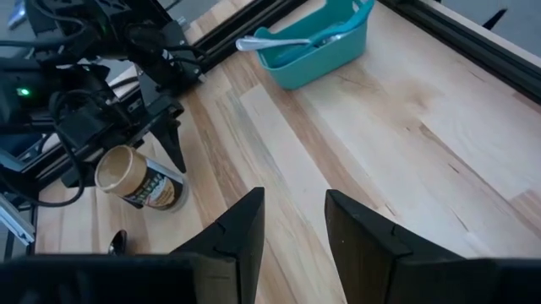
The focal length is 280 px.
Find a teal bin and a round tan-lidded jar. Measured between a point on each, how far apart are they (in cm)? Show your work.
Teal bin: pixel (319, 59), depth ≈ 37.2 cm
Round tan-lidded jar: pixel (130, 176), depth ≈ 34.4 cm
Offset across the image ≈ 29.0 cm
Depth offset = 37.2 - 34.4 = 2.8 cm
Straight-line distance = √(offset across the image² + depth offset²) = √(29.0² + 2.8²) = 29.1 cm
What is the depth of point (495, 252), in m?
0.246
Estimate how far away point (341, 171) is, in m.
0.333
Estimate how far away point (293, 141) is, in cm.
37.8
